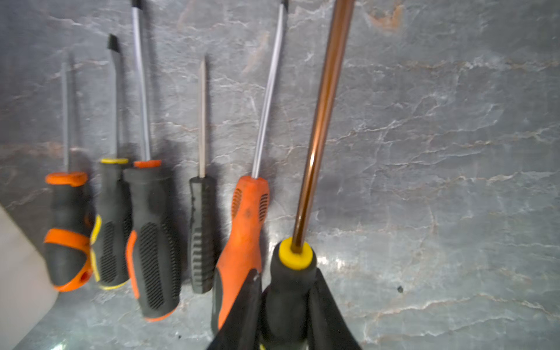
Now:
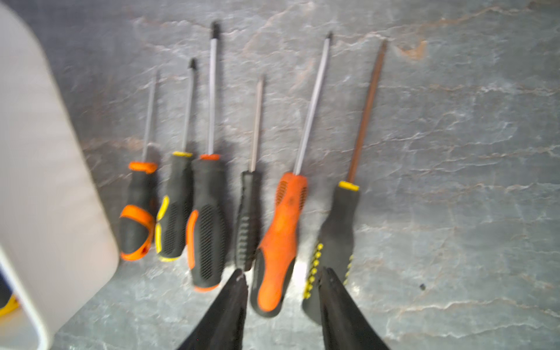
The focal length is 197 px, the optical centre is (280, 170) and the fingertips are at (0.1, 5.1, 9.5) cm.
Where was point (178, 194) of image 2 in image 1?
[114, 211]
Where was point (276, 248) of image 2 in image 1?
[234, 268]
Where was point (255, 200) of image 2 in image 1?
[210, 210]
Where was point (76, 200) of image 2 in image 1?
out of view
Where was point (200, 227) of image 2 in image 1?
[141, 251]
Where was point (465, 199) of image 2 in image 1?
[445, 194]
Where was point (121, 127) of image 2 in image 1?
[35, 129]
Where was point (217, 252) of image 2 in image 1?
[167, 276]
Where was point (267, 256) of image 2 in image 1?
[224, 279]
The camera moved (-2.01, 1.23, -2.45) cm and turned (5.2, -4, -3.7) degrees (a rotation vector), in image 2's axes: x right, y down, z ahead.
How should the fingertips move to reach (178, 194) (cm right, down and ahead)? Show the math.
Same point in image 1: (114, 211)
Lens distortion: small
Corrected for the turn = (114, 211) rotated by (-5.2, 4, 3.7) degrees = (131, 217)
Disparity in x = 131 - 178 = -47 px
Pixels from centre = 131 - 280 = -149 px
Depth = (focal length · move right - pixels from centre · move ahead) / disparity = (197 · (-2.01) - (-149) · (-2.45)) / (-47) = (-395.97 - 365.05) / (-47) = -761.02 / (-47) = 16.2 cm
Right of the camera ≈ -8.4 cm
Down from the camera ≈ 1.8 cm
Offset = (right, down, depth) - fingertips = (-8.4, 1.8, 16.2) - (0.1, 5.1, 9.5) = (-8.5, -3.3, 6.7) cm
Is that point where the fingertips would close? no
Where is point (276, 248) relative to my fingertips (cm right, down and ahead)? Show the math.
Same point in image 1: (234, 268)
Lens distortion: small
Corrected for the turn = (234, 268) rotated by (-5.2, 4, 3.7) degrees = (239, 287)
Disparity in y = 287 - 248 = 39 px
Pixels from centre = 287 - 170 = 117 px
Depth = (focal length · move down - pixels from centre · move ahead) / disparity = (197 · 1.23 - 117 · (-2.45)) / 39 = (242.31 - (-286.65)) / 39 = 528.96 / 39 = 13.6 cm
Right of the camera ≈ -0.3 cm
Down from the camera ≈ 5.0 cm
Offset = (right, down, depth) - fingertips = (-0.3, 5.0, 13.6) - (0.1, 5.1, 9.5) = (-0.4, -0.1, 4.1) cm
Is that point where the fingertips would close? no
